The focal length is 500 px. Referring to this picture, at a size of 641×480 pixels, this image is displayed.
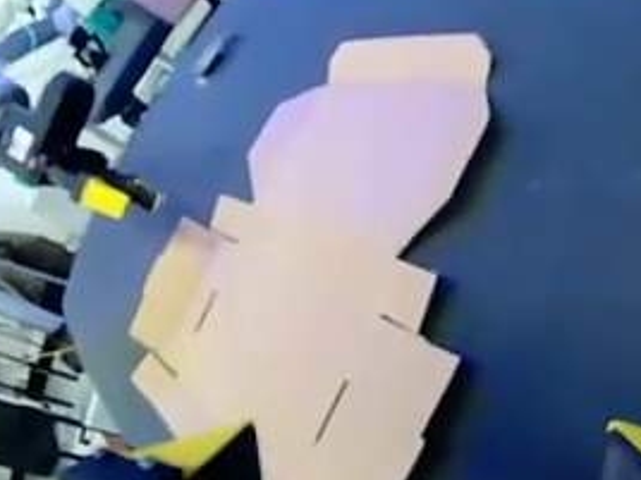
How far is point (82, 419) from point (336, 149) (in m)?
1.828

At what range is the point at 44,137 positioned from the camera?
1.385ft

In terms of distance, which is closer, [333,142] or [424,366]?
[424,366]

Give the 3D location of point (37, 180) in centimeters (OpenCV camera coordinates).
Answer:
(-28.5, -5.7, 43.8)

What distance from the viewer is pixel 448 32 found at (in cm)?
39.1

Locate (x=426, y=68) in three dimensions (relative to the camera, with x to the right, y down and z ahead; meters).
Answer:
(0.081, -0.138, 0.377)

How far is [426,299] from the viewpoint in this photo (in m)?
0.293

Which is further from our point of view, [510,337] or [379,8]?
[379,8]

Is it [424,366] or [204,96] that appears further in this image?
[204,96]

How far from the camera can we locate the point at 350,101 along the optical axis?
43.7 cm

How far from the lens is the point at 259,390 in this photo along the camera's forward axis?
0.367 meters

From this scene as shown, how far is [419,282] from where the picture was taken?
30.3cm

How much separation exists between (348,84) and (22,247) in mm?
2226

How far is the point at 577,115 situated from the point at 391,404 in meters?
0.210

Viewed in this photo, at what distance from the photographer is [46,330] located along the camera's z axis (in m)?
1.839

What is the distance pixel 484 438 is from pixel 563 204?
137mm

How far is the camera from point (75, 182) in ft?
1.468
